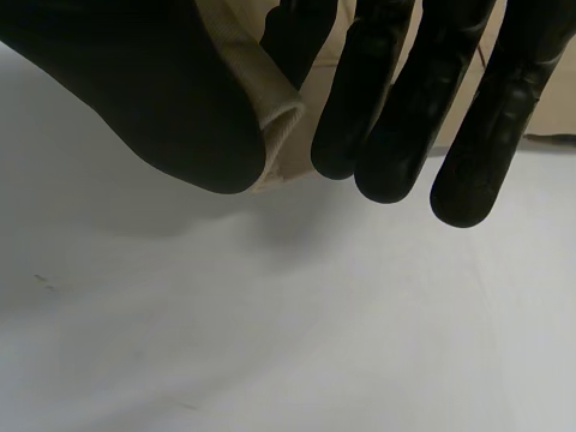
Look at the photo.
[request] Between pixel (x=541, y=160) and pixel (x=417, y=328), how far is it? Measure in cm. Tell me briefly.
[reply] My estimate is 16.0 cm.
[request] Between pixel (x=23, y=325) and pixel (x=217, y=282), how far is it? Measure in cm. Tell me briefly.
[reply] My estimate is 6.1 cm.
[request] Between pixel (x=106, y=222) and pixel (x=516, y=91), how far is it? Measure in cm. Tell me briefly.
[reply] My estimate is 12.8 cm.
